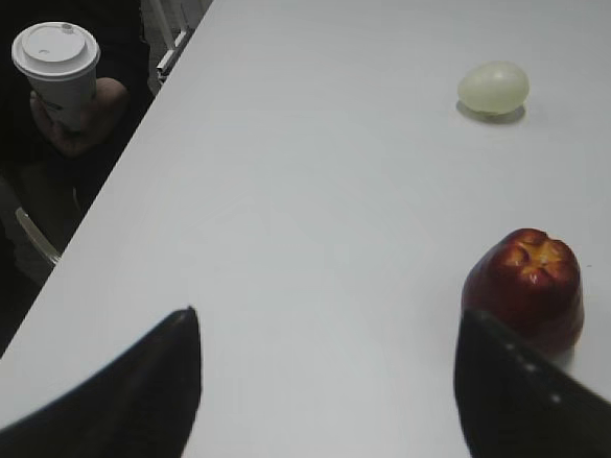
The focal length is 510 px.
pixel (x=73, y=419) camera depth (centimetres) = 7.5
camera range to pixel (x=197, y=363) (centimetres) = 11.7
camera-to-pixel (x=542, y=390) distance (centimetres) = 8.5
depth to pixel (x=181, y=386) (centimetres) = 10.5
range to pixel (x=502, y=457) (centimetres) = 9.6
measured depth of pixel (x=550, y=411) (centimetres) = 8.0
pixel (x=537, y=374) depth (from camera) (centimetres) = 9.0
